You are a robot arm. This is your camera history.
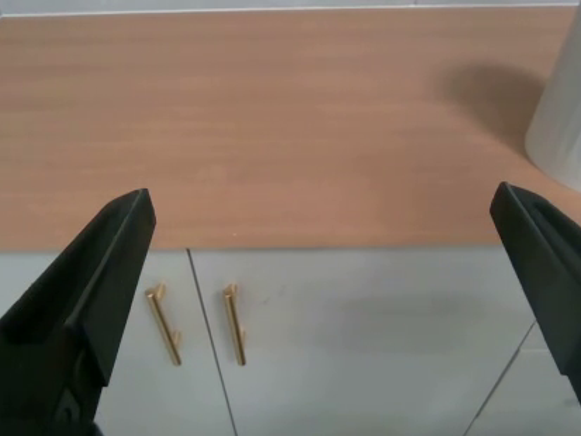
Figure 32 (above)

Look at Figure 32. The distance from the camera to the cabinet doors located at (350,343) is 22.8 inches.
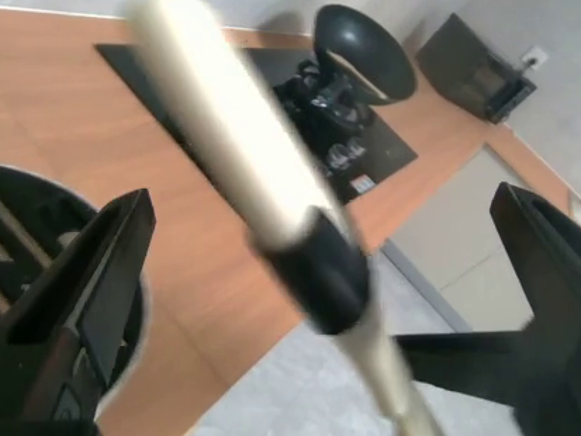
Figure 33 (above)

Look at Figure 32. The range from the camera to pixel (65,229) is 16.7 inches.
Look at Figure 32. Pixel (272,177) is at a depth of 18.6 inches.
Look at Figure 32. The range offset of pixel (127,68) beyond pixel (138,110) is 3.5 inches.
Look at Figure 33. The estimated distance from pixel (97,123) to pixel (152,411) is 14.2 inches.
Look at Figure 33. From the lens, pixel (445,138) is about 53.8 inches away.
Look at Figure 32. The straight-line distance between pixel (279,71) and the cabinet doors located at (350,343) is 15.3 inches.
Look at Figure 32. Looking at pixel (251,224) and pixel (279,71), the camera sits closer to pixel (251,224).
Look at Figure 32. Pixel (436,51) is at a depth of 27.8 inches.
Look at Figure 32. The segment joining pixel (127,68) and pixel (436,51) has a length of 18.4 inches.
